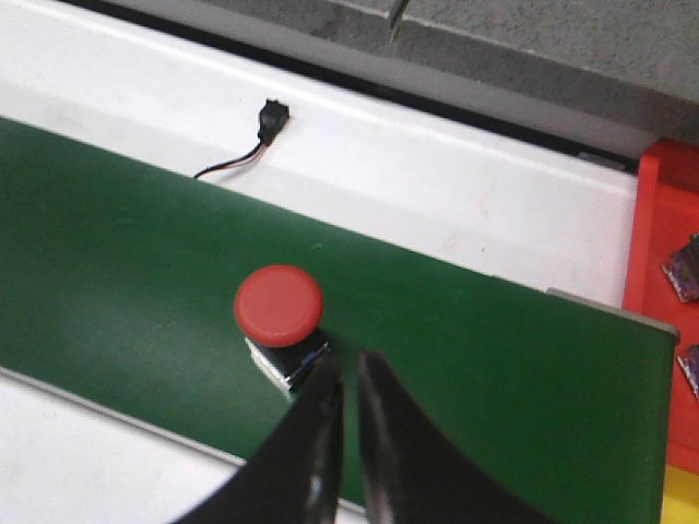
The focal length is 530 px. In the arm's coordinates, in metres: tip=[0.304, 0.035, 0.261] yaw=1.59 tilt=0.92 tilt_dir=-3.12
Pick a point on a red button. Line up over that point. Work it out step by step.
Red button: at (277, 308)
Spot straight below the gripper: (361, 501)
Error right in the picture ≈ -0.032 m
Error up in the picture ≈ 0.063 m
Picture right, in the arm's axes = (cos(yaw), sin(yaw)) = (cos(1.59), sin(1.59)) = (-0.019, 1.000)
Picture up, in the arm's axes = (-sin(yaw), cos(yaw)) = (-1.000, -0.019)
Move = error right × picture right + error up × picture up = -0.032 × (-0.019, 1.000) + 0.063 × (-1.000, -0.019) = (-0.062, -0.033) m
New position = tip + move = (0.304, 0.035) + (-0.062, -0.033) = (0.242, 0.002) m
Distance to move = √((-0.062)² + (-0.033)²) = 0.070 m
Lined up before moving (within 0.02 m)? 0.070 ≥ 0.02, so no
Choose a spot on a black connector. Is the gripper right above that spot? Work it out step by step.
Black connector: at (275, 114)
Spot straight below the gripper: (361, 501)
Error right in the picture ≈ -0.060 m
Error up in the picture ≈ 0.297 m
Picture right, in the arm's axes = (cos(yaw), sin(yaw)) = (cos(1.59), sin(1.59)) = (-0.019, 1.000)
Picture up, in the arm's axes = (-sin(yaw), cos(yaw)) = (-1.000, -0.019)
Move = error right × picture right + error up × picture up = -0.060 × (-0.019, 1.000) + 0.297 × (-1.000, -0.019) = (-0.296, -0.066) m
New position = tip + move = (0.304, 0.035) + (-0.296, -0.066) = (0.008, -0.031) m
Distance to move = √((-0.296)² + (-0.066)²) = 0.303 m
Lined up (within 0.02 m)? 0.303 ≥ 0.02, so no
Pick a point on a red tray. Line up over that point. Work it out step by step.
Red tray: at (666, 217)
Spot straight below the gripper: (361, 501)
Error right in the picture ≈ 0.245 m
Error up in the picture ≈ 0.203 m
Picture right, in the arm's axes = (cos(yaw), sin(yaw)) = (cos(1.59), sin(1.59)) = (-0.019, 1.000)
Picture up, in the arm's axes = (-sin(yaw), cos(yaw)) = (-1.000, -0.019)
Move = error right × picture right + error up × picture up = 0.245 × (-0.019, 1.000) + 0.203 × (-1.000, -0.019) = (-0.208, 0.241) m
New position = tip + move = (0.304, 0.035) + (-0.208, 0.241) = (0.096, 0.276) m
Distance to move = √((-0.208)² + 0.241²) = 0.318 m
Lined up before moving (within 0.02 m)? 0.318 ≥ 0.02, so no
